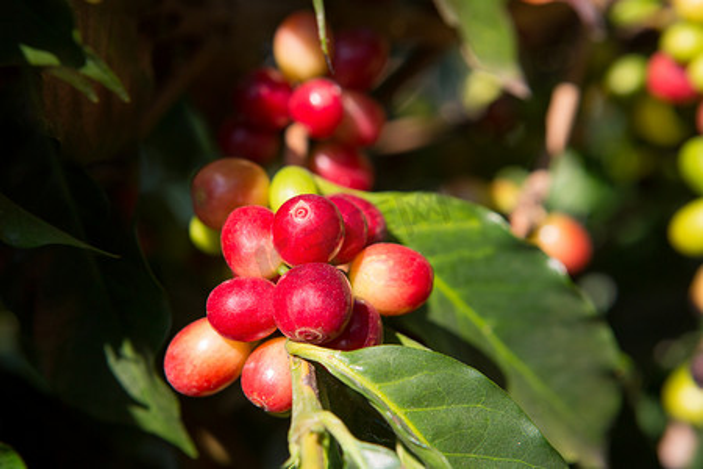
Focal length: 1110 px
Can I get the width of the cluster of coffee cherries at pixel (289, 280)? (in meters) 0.040 metres.
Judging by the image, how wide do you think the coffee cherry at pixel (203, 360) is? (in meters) 0.013 metres.
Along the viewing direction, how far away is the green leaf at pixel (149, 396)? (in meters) 0.212 metres.
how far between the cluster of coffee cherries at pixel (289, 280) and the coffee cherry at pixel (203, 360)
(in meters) 0.022 metres.
